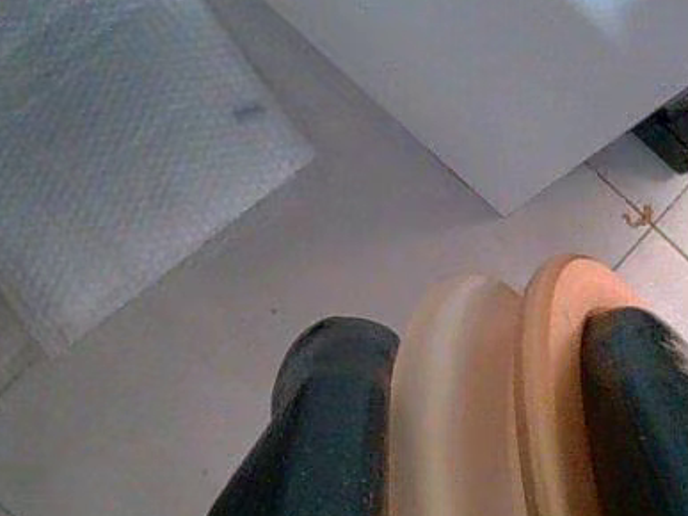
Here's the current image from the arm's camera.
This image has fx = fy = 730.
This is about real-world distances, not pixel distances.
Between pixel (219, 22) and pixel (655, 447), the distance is 0.676 m.
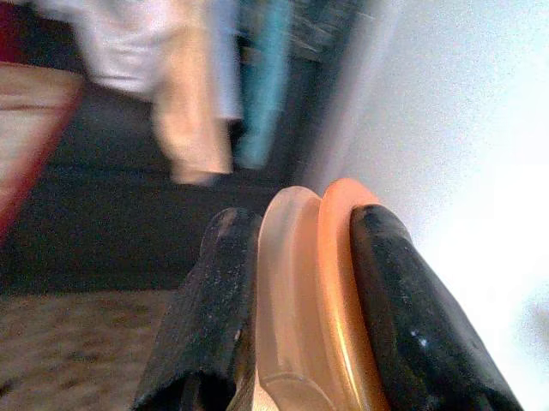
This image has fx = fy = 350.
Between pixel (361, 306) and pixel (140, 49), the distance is 0.521 m.
